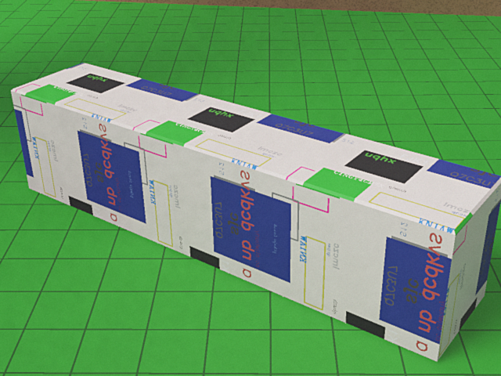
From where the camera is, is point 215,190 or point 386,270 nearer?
point 386,270

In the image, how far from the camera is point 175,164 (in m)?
0.252

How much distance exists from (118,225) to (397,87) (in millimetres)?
200

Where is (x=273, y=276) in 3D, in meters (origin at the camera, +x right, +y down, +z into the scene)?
(0.008, 0.030, 0.245)

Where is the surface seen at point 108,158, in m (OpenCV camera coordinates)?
(-0.053, -0.011, 0.273)

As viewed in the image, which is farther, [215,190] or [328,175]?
[215,190]

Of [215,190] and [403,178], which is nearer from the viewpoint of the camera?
[403,178]

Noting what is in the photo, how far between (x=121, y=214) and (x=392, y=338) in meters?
0.116

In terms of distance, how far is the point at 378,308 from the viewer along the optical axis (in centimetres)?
22.3

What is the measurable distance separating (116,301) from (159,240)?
0.036 m

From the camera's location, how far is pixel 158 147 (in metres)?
0.254

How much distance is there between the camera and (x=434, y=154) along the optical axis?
0.340m

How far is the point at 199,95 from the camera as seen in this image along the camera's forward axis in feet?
0.930

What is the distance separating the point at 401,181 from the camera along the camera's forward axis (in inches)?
8.69

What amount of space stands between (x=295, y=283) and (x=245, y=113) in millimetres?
67

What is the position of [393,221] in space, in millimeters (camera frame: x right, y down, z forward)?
(41, 9, 206)

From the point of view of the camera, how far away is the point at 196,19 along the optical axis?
53.9cm

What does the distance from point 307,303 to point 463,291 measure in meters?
0.051

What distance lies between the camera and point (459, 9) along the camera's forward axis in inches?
21.18

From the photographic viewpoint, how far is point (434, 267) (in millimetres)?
204
